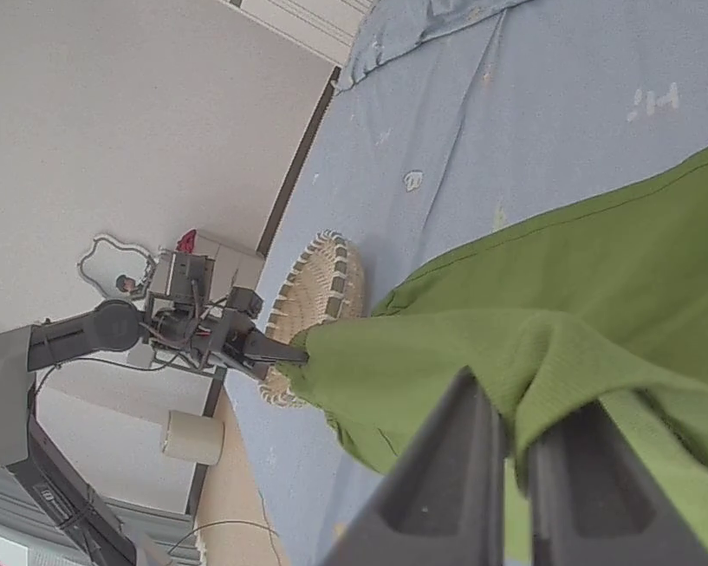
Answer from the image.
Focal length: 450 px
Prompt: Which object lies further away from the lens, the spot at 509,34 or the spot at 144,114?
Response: The spot at 144,114.

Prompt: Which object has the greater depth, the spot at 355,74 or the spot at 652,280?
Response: The spot at 355,74.

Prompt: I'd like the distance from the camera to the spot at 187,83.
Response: About 311.7 cm.

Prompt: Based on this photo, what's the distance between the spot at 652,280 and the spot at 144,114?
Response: About 357.4 cm.

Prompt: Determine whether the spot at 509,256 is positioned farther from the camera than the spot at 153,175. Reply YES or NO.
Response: NO.

